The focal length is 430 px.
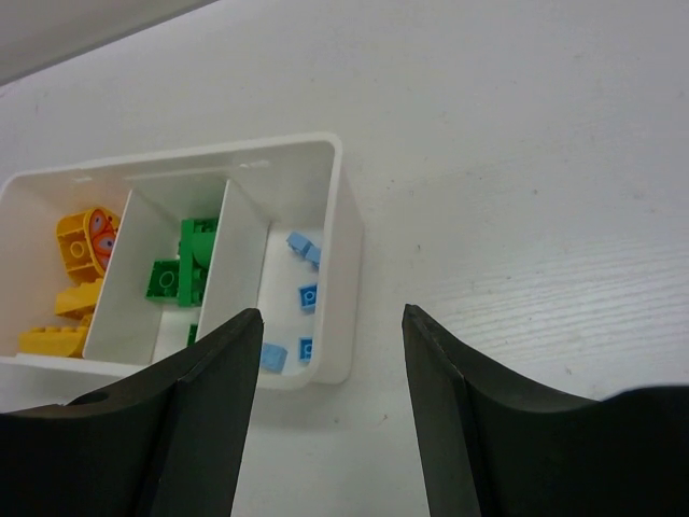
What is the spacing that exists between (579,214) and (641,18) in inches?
6.53

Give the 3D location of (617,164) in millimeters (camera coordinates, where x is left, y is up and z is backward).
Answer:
(-180, 65, -279)

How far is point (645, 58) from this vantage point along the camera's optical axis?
11.76 inches

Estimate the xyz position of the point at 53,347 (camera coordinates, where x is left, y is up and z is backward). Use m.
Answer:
(0.208, -0.061, -0.299)

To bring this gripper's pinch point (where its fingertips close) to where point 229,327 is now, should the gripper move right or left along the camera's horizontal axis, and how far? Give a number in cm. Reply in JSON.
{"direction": "left", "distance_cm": 2.8}

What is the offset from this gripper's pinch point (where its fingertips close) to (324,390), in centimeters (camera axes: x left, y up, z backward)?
(1.0, -6.8, -13.7)

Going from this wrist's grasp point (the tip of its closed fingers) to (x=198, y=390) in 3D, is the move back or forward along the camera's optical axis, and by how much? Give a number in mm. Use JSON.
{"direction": "back", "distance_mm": 62}

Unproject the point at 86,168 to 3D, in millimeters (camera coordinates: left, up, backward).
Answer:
(185, 66, -299)

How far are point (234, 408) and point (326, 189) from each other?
0.650 feet

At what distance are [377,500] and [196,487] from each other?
201 millimetres

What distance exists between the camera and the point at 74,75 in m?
0.519

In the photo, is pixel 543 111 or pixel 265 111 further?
pixel 265 111

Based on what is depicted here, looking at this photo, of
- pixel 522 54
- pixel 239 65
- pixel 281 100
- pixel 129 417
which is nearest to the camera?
pixel 129 417

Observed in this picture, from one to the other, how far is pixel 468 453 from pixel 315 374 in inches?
5.29

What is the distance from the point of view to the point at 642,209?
0.265m

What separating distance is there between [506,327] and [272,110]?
27.8 centimetres

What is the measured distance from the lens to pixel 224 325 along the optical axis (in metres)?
0.124

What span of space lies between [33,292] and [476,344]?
1.116ft

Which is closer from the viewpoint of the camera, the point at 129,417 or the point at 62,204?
the point at 129,417

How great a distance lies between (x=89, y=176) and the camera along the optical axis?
0.308 metres

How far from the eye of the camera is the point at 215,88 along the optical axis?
428mm

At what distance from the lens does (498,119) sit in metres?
0.318

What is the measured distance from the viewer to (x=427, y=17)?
0.374 metres

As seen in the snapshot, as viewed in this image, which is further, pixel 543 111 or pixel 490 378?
pixel 543 111

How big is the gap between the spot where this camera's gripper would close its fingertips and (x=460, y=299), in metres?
0.154

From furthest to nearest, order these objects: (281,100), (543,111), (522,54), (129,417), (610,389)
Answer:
(281,100)
(522,54)
(543,111)
(610,389)
(129,417)

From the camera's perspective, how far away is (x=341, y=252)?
24.5cm
